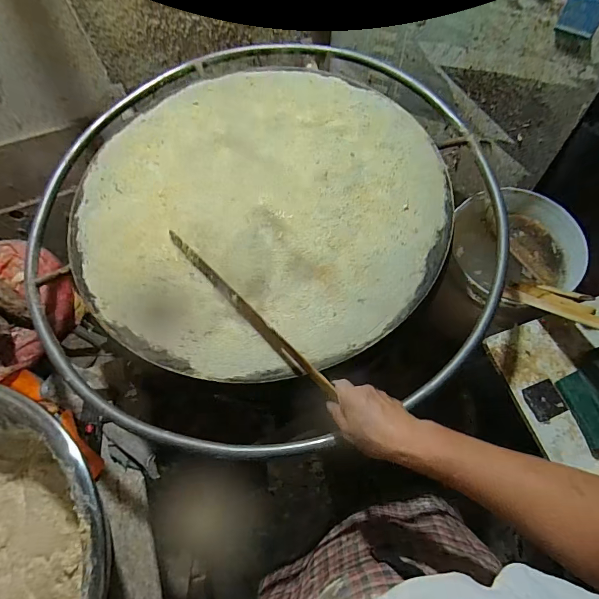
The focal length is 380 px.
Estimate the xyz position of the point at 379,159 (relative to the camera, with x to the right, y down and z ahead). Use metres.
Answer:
(0.143, -0.248, 0.674)

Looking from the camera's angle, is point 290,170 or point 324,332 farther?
point 290,170

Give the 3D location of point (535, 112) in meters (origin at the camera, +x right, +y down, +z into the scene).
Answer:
(0.519, -0.410, 0.823)

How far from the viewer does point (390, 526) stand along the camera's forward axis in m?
0.57

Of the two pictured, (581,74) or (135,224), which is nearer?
(135,224)

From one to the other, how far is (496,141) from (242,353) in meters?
0.82

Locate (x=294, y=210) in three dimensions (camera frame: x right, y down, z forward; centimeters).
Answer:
(-0.7, -14.7, 63.1)

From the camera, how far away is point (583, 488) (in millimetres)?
295

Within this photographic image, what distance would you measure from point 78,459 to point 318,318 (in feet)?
1.29

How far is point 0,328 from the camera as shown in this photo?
69.2 centimetres

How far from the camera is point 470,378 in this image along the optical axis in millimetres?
842

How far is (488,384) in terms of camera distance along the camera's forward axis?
80.2 cm

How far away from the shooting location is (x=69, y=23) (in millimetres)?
821

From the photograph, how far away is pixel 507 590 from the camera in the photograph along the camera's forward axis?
0.24m

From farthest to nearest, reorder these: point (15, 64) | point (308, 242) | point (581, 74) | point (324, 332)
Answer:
1. point (15, 64)
2. point (581, 74)
3. point (308, 242)
4. point (324, 332)

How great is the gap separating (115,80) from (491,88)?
0.83m

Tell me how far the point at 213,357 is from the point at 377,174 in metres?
0.41

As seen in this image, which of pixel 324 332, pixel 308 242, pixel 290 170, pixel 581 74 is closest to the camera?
pixel 324 332

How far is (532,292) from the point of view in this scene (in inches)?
29.71

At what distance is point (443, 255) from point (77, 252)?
1.945ft

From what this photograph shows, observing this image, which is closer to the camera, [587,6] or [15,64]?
[587,6]

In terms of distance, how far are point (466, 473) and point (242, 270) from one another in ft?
1.33

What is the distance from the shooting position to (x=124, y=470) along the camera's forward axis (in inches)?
26.88
